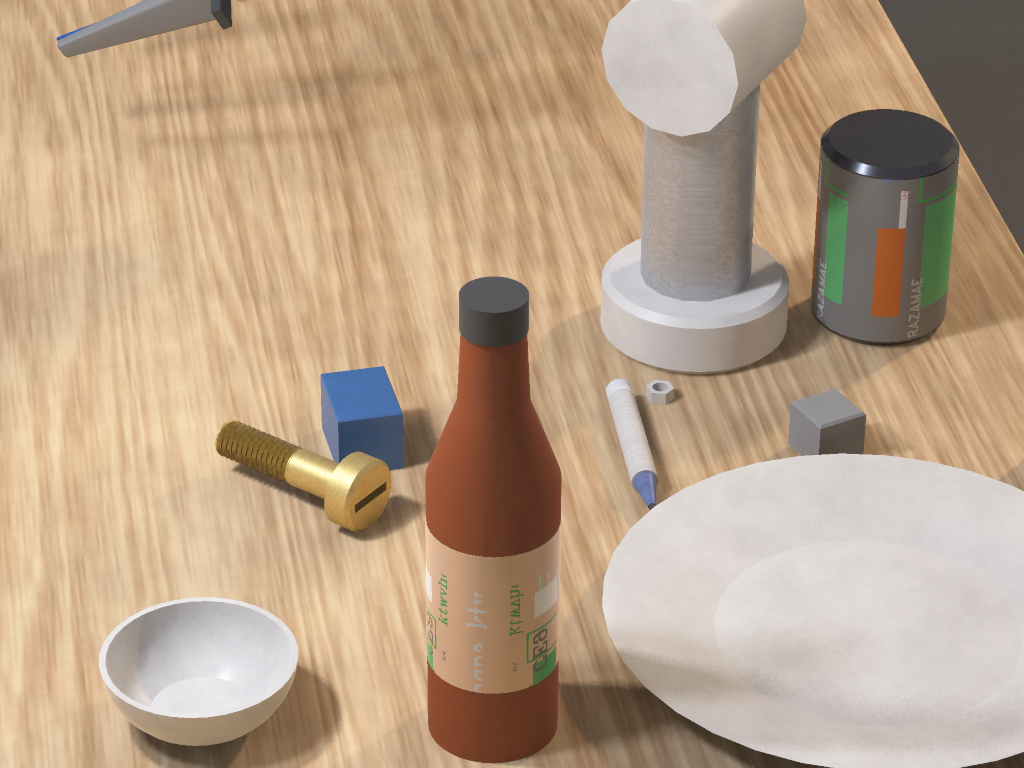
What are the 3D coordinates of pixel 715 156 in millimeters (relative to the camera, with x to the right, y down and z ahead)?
(106, -118, 1795)

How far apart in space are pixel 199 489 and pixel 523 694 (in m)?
0.273

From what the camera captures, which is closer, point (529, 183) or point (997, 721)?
point (997, 721)

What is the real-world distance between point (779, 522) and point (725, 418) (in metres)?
0.110

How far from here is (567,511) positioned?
1738 millimetres

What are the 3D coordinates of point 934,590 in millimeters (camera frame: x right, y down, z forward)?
(205, 100, 1676)

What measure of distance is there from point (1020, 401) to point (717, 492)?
20.2cm

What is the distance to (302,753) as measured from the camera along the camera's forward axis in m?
1.574

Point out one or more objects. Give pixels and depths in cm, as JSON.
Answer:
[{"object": "block", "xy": [362, 415], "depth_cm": 174.9}, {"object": "can", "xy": [884, 226], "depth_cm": 182.7}]

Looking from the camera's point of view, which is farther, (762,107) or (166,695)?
(762,107)

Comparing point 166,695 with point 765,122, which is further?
point 765,122

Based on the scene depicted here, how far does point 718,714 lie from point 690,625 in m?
0.080

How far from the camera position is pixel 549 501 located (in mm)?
1507

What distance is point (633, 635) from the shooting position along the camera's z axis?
63.88 inches

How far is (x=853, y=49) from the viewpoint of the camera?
2.167 m

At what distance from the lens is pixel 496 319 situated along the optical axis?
1.459 metres

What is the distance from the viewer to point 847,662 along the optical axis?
1.627 metres

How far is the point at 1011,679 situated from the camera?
161.6 cm
